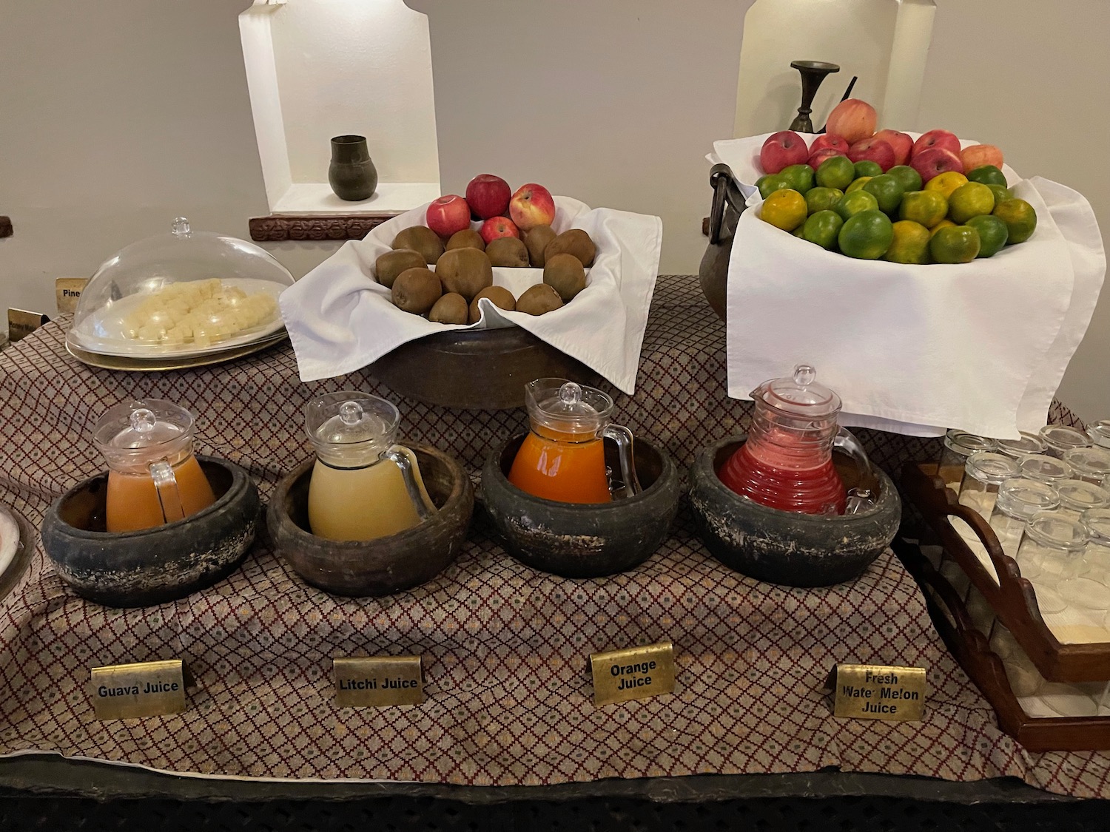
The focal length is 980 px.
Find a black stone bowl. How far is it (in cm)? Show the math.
Location: (153, 547)
Endpoints: (51, 560), (257, 523)
Span in pixels = √((257 - 51)² + (560 - 523)²) = 209 px
Real span ≈ 24.1 cm
Depth = focal length × real span / span in pixels = 980 × 24.1 / 209 = 113.0 cm
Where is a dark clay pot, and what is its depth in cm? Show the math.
Location: (476, 368)
Endpoints: (370, 370), (592, 370)
Span in pixels = 592 - 370 = 222 px
Real span ≈ 27.7 cm
Depth = focal length × real span / span in pixels = 980 × 27.7 / 222 = 122.3 cm
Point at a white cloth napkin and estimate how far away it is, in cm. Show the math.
Location: (917, 317)
Endpoints: (727, 308), (1087, 324)
Span in pixels = √((1087 - 727)² + (324 - 308)²) = 360 px
Real span ≈ 43.7 cm
Depth = focal length × real span / span in pixels = 980 × 43.7 / 360 = 119.0 cm
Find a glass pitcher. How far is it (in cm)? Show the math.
Location: (794, 448)
Endpoints: (786, 510), (803, 364)
Span in pixels = √((803 - 786)² + (510 - 364)²) = 147 px
Real span ≈ 17.4 cm
Depth = focal length × real span / span in pixels = 980 × 17.4 / 147 = 116.0 cm
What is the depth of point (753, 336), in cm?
124.7
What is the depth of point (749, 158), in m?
1.417
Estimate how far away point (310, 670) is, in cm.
117.5
